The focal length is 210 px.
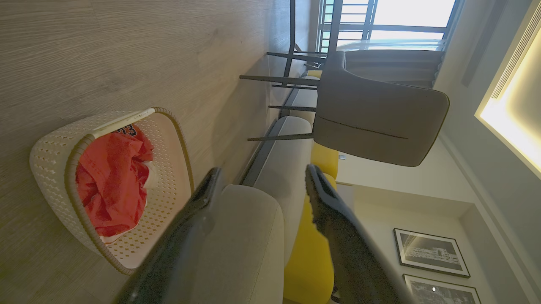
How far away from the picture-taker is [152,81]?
0.545 m

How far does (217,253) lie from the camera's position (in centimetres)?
57.6

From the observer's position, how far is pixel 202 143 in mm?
810

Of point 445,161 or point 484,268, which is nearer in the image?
point 484,268

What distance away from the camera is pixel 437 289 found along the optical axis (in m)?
1.953

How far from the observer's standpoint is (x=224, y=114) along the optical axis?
37.46 inches

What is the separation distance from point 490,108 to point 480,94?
459 mm

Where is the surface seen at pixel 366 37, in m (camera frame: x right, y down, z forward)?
(1.680, -1.855, 3.523)

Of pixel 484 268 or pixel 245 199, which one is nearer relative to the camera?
pixel 245 199

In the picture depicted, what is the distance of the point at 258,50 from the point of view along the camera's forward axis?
126.4cm

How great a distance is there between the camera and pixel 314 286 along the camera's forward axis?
4.387 ft

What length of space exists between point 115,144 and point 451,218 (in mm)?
3513

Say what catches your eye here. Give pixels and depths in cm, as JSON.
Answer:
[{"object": "basket", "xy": [50, 156], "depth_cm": 26.9}, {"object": "grey chair", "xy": [380, 118], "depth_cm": 92.3}]

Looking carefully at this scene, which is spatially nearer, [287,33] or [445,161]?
[287,33]

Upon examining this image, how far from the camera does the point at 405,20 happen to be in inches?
126.62

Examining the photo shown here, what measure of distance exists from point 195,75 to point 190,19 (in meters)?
0.173

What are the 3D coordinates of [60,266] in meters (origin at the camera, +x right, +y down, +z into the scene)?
(-0.411, 0.243, 0.379)

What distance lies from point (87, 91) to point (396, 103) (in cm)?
102.3
